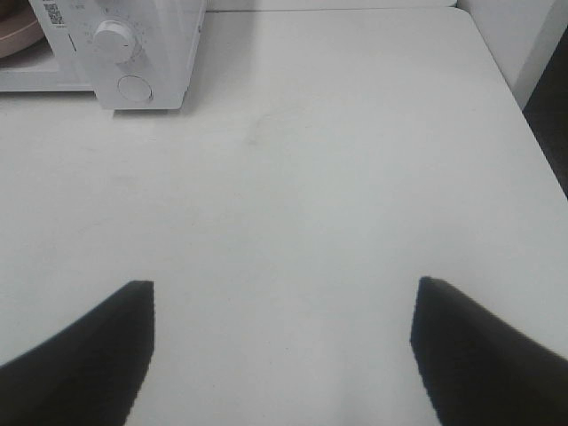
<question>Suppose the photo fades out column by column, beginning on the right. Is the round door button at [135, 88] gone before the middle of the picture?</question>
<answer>no</answer>
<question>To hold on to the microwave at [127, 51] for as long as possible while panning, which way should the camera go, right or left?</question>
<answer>left</answer>
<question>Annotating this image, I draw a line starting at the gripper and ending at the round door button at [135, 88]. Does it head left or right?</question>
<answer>left</answer>
